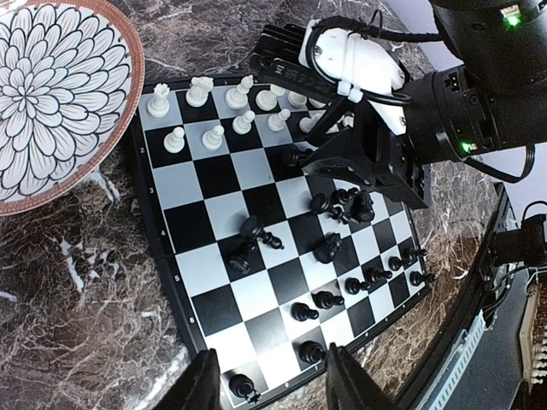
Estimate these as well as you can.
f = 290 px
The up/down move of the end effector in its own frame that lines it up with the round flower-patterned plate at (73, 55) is 12.7 centimeters up.
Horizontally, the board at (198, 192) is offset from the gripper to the left.
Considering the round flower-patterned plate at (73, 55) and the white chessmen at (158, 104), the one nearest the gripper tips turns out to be the white chessmen.
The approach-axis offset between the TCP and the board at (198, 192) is 13.7 centimeters.
